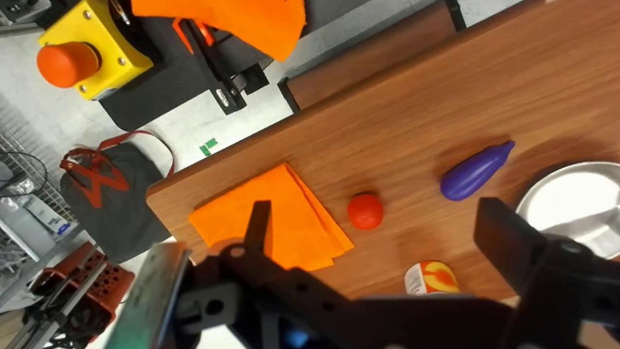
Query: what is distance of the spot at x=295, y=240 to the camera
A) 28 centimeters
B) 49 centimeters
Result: B)
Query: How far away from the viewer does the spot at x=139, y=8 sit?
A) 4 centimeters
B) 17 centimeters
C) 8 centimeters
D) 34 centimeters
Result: D)
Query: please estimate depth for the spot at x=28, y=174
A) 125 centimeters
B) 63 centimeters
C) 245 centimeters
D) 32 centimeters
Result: A)
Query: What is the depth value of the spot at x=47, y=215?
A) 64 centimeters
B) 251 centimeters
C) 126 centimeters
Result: C)
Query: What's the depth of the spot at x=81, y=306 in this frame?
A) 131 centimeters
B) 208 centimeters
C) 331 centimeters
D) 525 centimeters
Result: A)
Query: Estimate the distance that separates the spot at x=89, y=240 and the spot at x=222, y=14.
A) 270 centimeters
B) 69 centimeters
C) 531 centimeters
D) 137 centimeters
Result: D)
